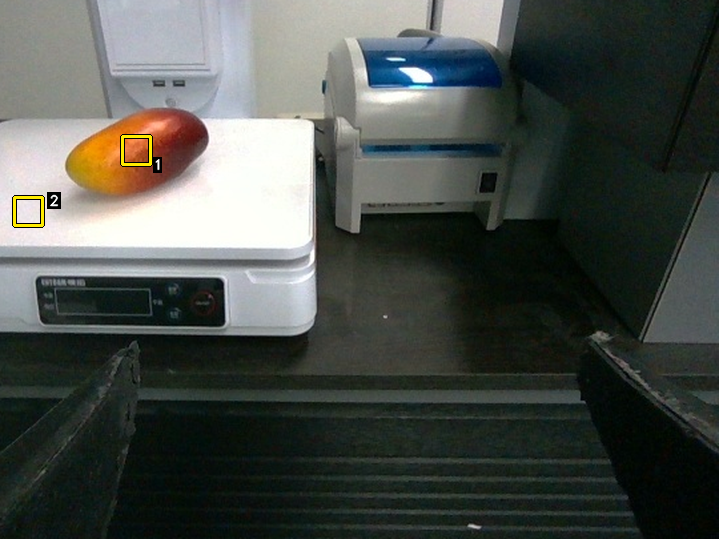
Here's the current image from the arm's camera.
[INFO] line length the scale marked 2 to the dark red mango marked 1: 9 cm
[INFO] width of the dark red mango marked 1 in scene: 6 cm
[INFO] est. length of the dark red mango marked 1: 12 cm
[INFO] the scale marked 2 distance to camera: 41 cm
